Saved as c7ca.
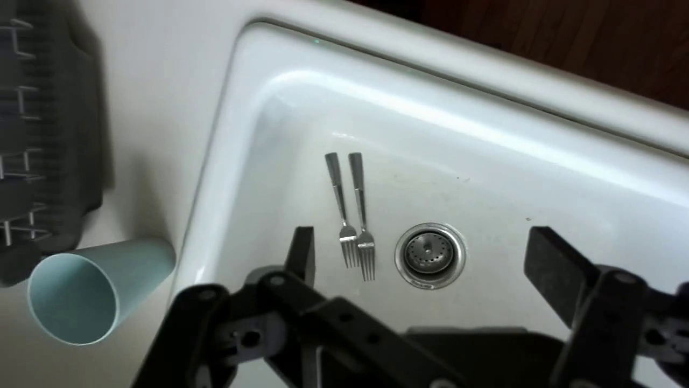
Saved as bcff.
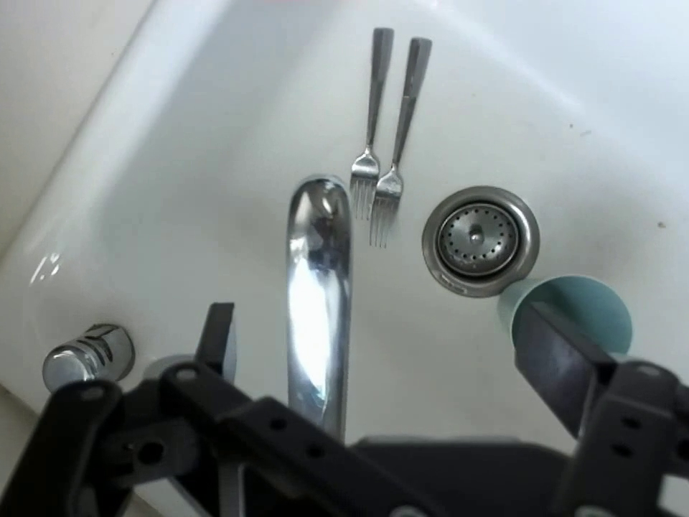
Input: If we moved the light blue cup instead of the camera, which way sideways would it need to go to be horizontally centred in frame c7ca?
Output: right
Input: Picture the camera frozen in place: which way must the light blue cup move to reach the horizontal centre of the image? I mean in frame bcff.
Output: left
